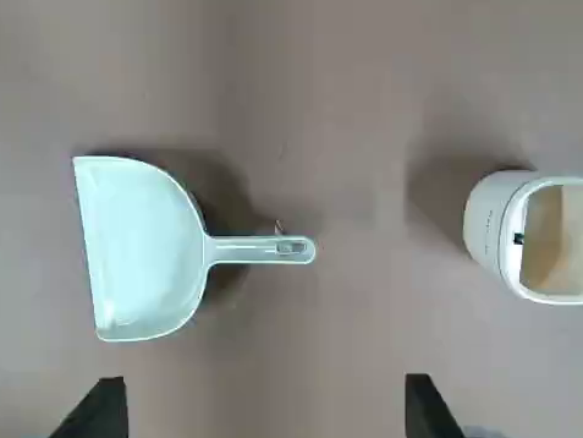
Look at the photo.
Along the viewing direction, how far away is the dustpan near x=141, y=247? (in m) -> 0.599 m
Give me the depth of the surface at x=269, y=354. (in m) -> 0.626 m
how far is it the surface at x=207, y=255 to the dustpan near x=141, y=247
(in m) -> 0.098 m
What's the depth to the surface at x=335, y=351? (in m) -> 0.624 m
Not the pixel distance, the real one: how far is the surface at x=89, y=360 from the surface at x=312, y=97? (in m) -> 0.447 m
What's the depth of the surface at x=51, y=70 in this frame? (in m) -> 0.565 m
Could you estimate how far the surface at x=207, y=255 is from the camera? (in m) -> 0.560 m
